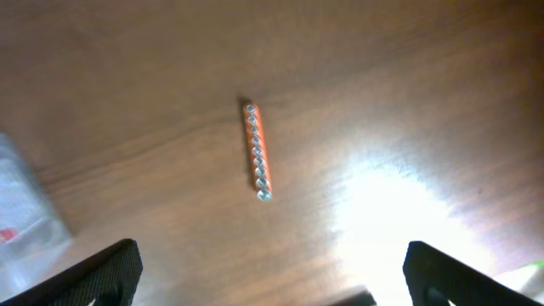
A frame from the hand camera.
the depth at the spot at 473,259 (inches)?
16.5
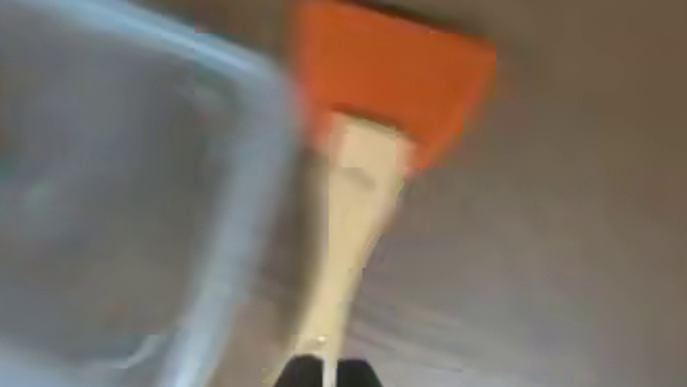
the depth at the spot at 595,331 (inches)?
13.3
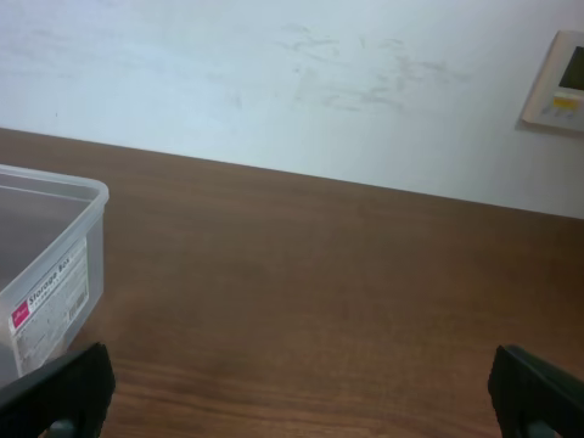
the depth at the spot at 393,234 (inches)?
20.1
